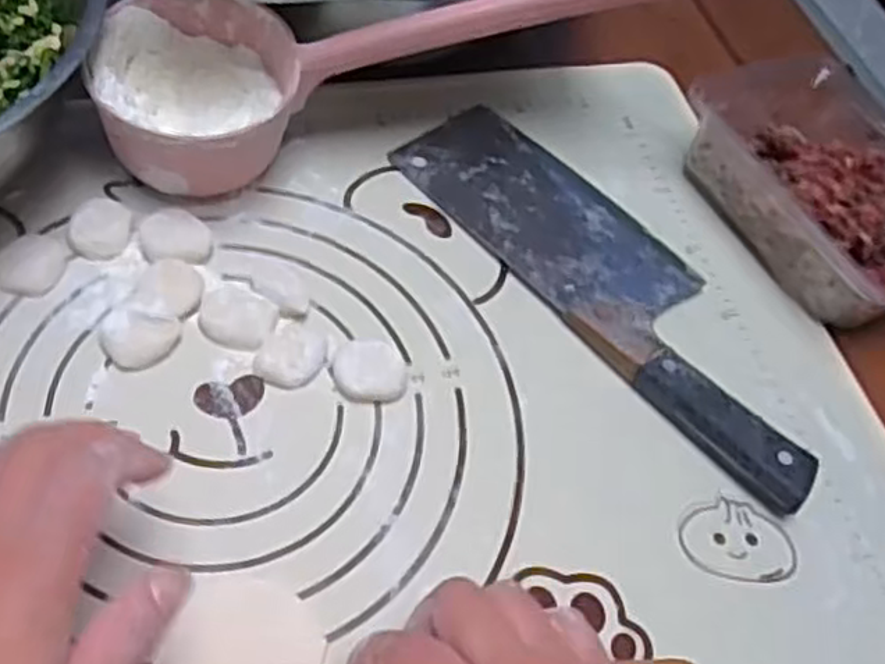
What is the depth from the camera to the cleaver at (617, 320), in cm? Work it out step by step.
Edge pixels: (440, 125), (818, 473)
Actual size across the line of sight ≈ 29.5 cm
Size in the image = √((818 − 440)² + (473 − 125)²) = 514 px
Focal length ≈ 900 px
Depth = focal length × actual size / size in the image = 900 × 29.5 / 514 = 51.7 cm
